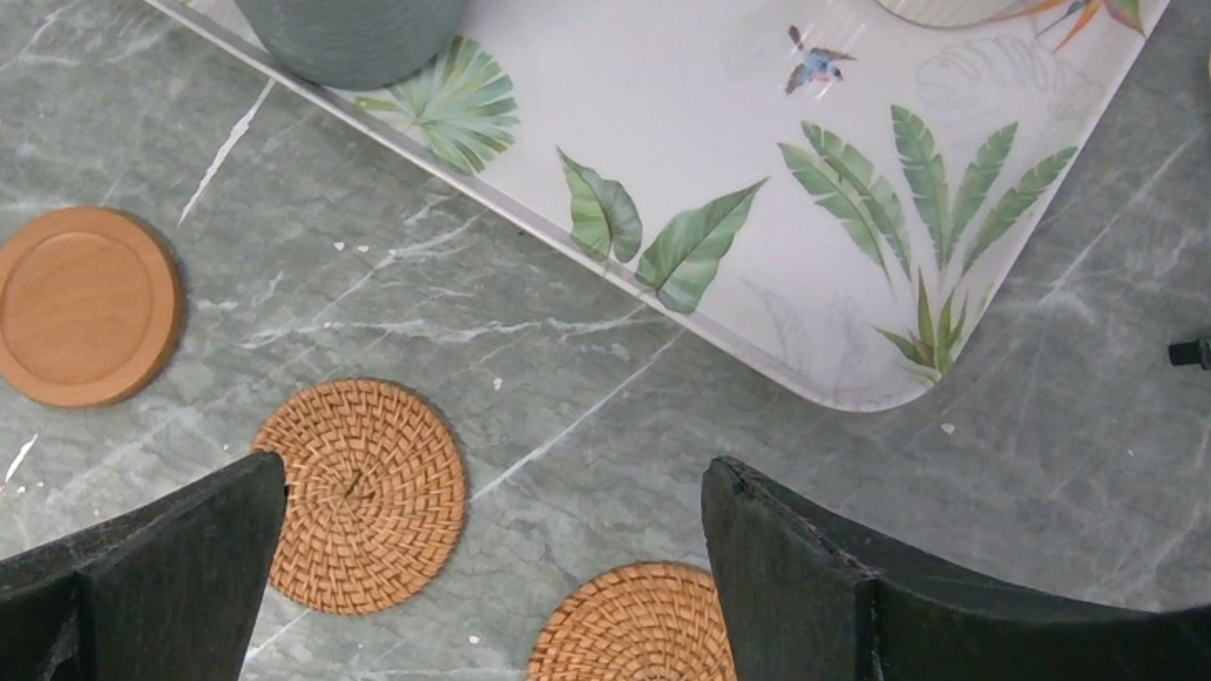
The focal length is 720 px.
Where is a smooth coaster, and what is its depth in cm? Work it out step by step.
Position in the image: (83, 296)
Edges: (81, 208), (81, 406)
Apparent size = 406 − 208 = 198 px
Real size ≈ 8.8 cm
Distance from the camera = focal length × real size / apparent size = 720 × 8.8 / 198 = 32.0 cm
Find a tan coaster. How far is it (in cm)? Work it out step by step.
Position in the image: (362, 440)
Edges: (349, 381), (377, 610)
Apparent size = √((377 − 349)² + (610 − 381)²) = 231 px
Real size ≈ 9.7 cm
Distance from the camera = focal length × real size / apparent size = 720 × 9.7 / 231 = 30.2 cm
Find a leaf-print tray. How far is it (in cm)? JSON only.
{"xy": [788, 155], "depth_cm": 30.9}
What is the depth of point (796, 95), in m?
0.311
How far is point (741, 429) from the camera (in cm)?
30.6
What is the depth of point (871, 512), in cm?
30.1
